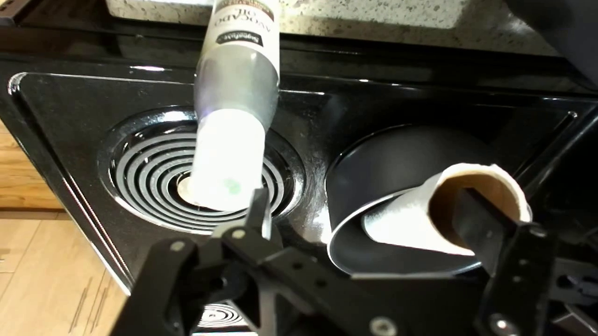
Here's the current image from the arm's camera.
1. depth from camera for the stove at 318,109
333 millimeters
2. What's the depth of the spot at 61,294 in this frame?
1667 millimeters
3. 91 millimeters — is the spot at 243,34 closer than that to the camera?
No
